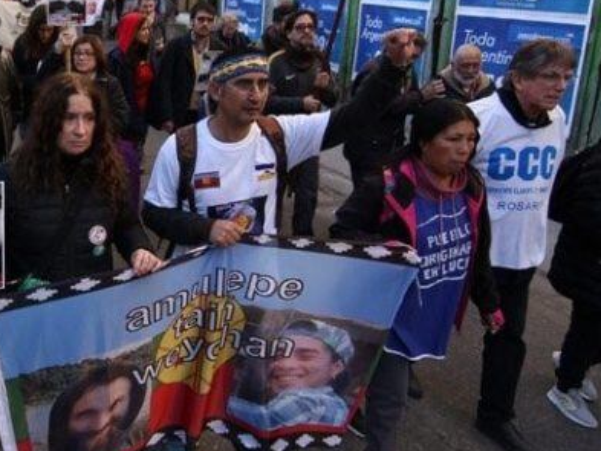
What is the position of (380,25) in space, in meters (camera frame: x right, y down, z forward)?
(1.08, -2.79, 9.70)

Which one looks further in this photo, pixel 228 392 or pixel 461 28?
pixel 461 28

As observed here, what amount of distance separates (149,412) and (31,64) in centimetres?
347

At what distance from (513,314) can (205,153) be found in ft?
5.78

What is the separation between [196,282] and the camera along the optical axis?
2462mm

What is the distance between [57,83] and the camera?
2279 millimetres

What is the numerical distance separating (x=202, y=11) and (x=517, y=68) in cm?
373

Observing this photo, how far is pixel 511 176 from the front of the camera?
11.0ft

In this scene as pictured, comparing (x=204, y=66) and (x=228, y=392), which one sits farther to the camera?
(x=204, y=66)

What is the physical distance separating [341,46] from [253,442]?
28.8 ft

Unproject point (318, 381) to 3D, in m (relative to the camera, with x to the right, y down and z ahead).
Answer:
(0.06, 0.59, 2.74)

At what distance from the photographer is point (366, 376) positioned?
279cm

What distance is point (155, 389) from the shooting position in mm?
2535

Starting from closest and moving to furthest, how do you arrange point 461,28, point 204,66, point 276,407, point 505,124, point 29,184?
1. point 29,184
2. point 276,407
3. point 505,124
4. point 204,66
5. point 461,28

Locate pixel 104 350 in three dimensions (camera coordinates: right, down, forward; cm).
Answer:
(-66, 42, 229)

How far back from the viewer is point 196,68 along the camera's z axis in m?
5.87

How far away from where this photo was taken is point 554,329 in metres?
5.00

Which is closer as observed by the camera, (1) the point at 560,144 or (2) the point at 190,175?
(2) the point at 190,175

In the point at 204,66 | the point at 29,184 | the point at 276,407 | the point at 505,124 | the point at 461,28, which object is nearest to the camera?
the point at 29,184

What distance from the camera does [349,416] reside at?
285 centimetres

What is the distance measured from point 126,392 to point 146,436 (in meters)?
0.26

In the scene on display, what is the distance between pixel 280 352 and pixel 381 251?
1.75ft

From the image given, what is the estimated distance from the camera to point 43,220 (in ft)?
7.47
